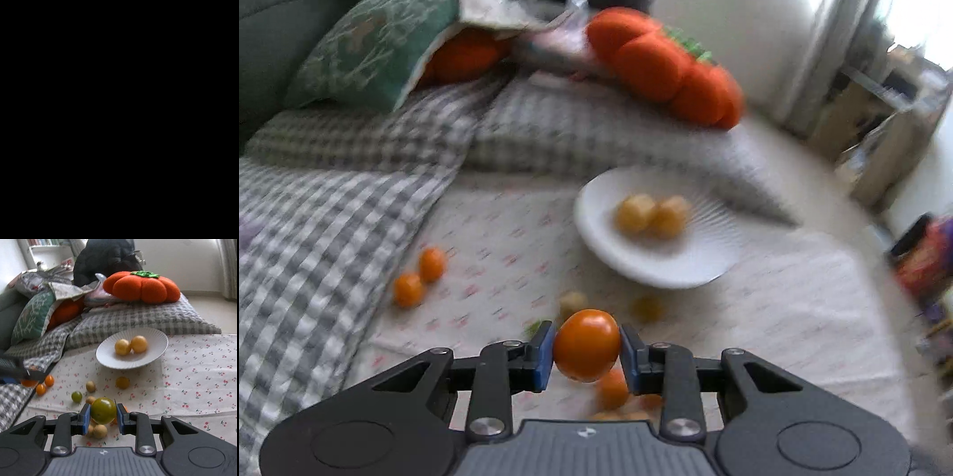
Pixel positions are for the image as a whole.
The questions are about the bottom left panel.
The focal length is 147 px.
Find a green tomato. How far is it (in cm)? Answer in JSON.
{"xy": [104, 410], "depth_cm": 12.9}
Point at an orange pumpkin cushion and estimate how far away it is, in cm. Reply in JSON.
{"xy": [142, 287], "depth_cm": 50.0}
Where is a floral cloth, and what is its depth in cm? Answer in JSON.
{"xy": [203, 381], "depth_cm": 28.5}
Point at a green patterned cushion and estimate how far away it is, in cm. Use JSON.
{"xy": [35, 316], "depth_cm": 60.3}
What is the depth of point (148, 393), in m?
0.315
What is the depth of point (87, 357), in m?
0.513
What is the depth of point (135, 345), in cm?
41.3
